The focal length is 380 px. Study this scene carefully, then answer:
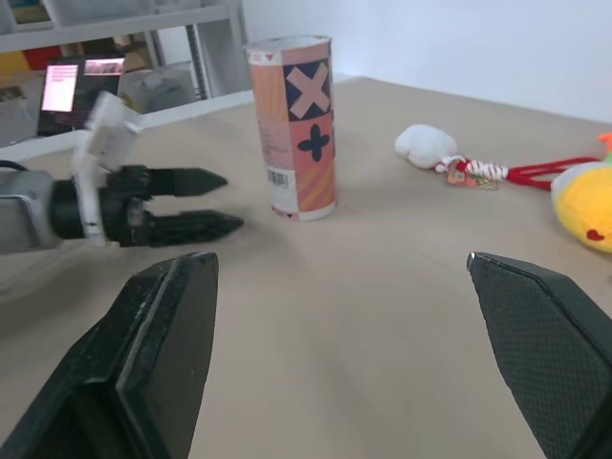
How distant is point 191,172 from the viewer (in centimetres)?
32.6

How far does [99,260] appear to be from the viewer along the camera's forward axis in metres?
0.301

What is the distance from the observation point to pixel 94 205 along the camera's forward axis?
0.268 meters

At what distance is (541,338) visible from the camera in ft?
0.233

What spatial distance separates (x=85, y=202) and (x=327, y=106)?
0.635 feet

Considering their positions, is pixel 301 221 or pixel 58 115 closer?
pixel 301 221

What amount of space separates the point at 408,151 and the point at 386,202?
95 mm

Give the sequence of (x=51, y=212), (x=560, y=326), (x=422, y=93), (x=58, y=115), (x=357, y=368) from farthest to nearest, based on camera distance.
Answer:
1. (x=58, y=115)
2. (x=422, y=93)
3. (x=51, y=212)
4. (x=357, y=368)
5. (x=560, y=326)

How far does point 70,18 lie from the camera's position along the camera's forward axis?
93.5cm

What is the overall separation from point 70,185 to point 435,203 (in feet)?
0.966

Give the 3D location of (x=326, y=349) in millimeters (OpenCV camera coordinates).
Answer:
(10, 65, 205)

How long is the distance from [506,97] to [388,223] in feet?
1.208

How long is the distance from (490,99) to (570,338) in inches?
23.21

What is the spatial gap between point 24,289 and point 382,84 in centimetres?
63.6

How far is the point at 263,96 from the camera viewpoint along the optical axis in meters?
0.291

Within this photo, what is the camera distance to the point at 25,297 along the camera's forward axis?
27.1 cm

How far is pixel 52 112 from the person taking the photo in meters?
0.886

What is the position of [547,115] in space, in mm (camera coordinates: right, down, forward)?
(314, -151, 486)

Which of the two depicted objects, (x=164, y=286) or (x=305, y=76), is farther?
(x=305, y=76)

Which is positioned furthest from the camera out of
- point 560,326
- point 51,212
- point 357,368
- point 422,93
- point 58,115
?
point 58,115

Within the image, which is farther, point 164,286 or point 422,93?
point 422,93

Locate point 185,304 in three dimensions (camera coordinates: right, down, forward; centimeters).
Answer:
(-2.3, 1.4, 7.1)

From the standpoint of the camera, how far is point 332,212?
13.12 inches
